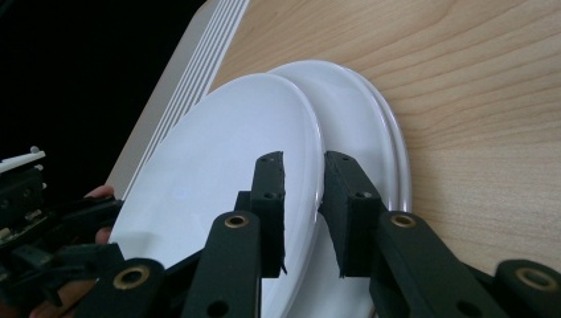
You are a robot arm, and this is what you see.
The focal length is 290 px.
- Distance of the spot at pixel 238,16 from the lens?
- Around 40.7 centimeters.
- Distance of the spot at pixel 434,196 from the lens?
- Around 10.9 centimeters.
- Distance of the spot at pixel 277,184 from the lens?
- Around 8.0 centimeters.
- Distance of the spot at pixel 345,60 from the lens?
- Around 18.5 centimeters.
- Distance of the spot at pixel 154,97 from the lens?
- Around 59.6 centimeters.
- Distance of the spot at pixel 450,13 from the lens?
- Around 14.1 centimeters.
